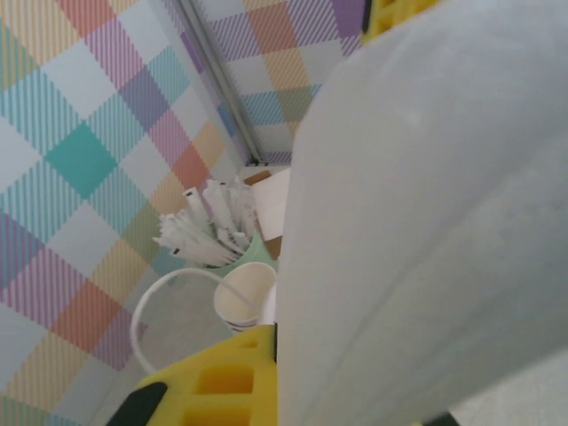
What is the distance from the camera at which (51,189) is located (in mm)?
499

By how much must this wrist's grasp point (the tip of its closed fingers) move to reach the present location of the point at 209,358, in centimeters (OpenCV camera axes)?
(-1.5, -0.5, -2.0)

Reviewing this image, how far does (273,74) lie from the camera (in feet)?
2.566

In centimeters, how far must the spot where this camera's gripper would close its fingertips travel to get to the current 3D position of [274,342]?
1.6

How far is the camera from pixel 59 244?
511mm

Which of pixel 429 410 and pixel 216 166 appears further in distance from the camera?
pixel 216 166

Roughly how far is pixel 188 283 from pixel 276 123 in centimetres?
44.6

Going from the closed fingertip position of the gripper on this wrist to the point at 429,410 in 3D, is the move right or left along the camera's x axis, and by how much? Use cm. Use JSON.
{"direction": "right", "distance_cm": 2.3}

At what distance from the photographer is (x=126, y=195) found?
2.016ft

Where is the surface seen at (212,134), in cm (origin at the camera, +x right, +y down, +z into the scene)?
(-15.8, -18.9, 82.7)

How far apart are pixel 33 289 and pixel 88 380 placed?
0.601ft

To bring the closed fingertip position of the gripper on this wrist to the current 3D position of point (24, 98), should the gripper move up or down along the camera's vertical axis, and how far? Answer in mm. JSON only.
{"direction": "up", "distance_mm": 191}

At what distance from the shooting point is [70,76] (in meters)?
0.519

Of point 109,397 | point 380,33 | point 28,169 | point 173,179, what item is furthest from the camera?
point 173,179

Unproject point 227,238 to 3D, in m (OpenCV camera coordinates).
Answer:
(-0.066, 0.031, 0.447)

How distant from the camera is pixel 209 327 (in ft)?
2.010

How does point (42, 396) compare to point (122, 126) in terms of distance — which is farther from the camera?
point (122, 126)

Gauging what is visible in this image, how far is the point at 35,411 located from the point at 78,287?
174 millimetres

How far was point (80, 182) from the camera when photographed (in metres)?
0.538

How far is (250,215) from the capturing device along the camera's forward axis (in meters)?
0.484

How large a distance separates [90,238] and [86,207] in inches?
1.97

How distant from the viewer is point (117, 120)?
594 mm

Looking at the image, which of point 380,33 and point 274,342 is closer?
point 274,342

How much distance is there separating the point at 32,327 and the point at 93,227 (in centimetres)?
16.3

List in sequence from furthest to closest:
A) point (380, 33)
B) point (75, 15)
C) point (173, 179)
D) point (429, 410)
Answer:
point (173, 179)
point (75, 15)
point (380, 33)
point (429, 410)

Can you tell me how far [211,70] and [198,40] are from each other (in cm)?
6.8

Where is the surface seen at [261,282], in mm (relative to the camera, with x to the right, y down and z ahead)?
(-24, 92, 470)
